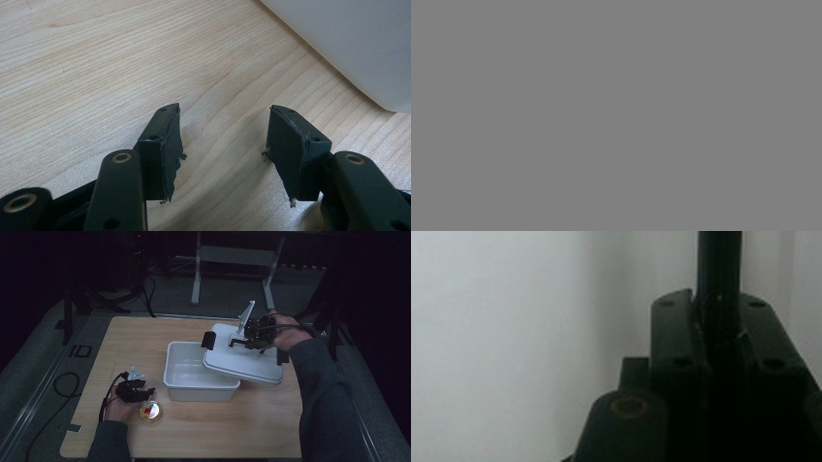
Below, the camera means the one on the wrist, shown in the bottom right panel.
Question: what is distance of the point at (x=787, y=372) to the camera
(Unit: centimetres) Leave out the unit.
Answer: 7.8

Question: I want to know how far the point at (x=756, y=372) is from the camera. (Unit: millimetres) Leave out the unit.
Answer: 79

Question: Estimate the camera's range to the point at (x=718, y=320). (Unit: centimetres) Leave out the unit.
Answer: 9.2

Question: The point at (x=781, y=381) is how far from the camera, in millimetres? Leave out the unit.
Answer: 78

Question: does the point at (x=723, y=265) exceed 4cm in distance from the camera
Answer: Yep

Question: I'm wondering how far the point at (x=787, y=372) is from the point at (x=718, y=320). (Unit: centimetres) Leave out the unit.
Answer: 1.9

